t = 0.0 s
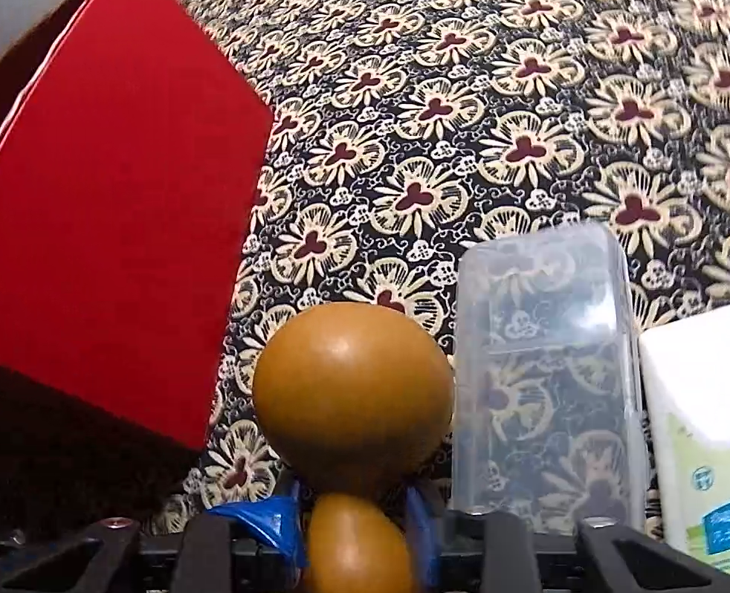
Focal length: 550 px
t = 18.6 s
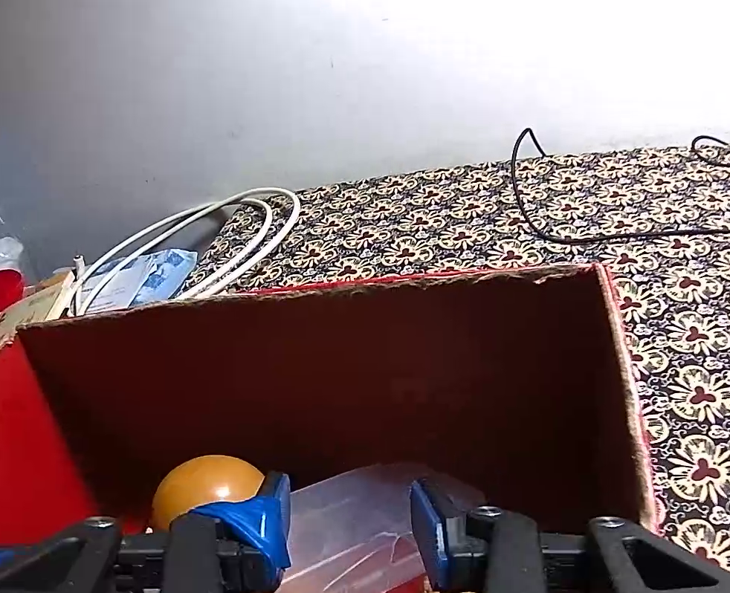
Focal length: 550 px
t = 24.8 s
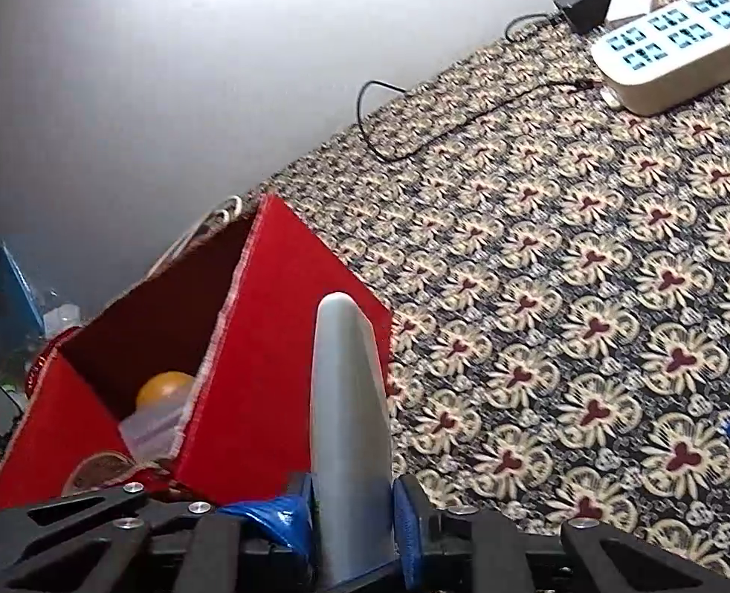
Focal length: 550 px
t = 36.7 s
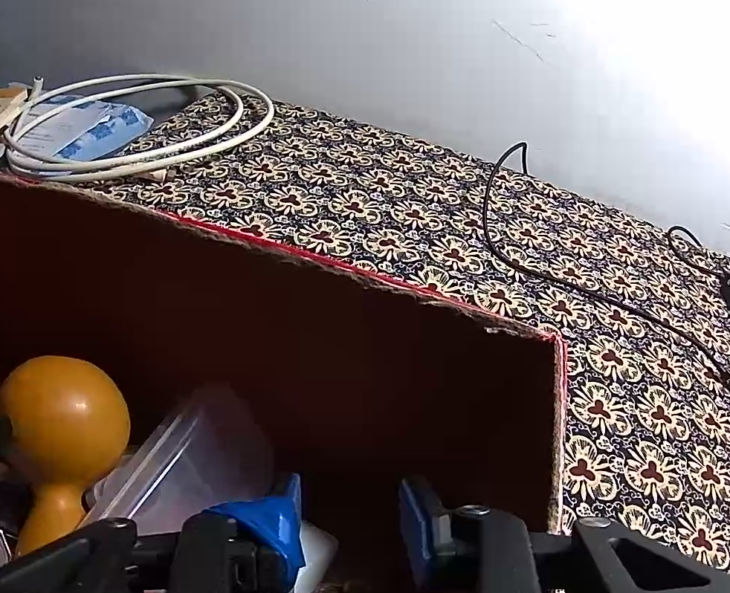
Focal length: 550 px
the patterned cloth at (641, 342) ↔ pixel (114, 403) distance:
348 mm.
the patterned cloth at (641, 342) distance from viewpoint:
371 mm.
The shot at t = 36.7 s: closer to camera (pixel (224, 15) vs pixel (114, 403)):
Pixel (114, 403).
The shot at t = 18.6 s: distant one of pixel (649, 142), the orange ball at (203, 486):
Pixel (649, 142).
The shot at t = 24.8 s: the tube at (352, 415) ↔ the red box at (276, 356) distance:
133 mm.
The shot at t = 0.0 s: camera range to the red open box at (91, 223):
179 mm.
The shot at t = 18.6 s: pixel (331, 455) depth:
260 mm.
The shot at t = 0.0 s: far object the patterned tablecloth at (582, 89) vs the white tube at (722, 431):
The patterned tablecloth.
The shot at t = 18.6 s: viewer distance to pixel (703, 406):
259 mm.
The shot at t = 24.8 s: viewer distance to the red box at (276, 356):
244 mm.
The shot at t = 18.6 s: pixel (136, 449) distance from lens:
292 mm.
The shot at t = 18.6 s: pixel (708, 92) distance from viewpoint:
452 mm.
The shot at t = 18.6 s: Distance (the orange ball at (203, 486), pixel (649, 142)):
518 mm.
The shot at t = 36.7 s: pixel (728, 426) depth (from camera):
323 mm.
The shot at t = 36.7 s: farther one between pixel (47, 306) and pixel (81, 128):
Pixel (81, 128).
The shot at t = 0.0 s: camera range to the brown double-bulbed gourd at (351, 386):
114 mm.
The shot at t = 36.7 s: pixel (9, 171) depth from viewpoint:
420 mm.
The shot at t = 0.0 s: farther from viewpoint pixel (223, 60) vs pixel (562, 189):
Pixel (223, 60).
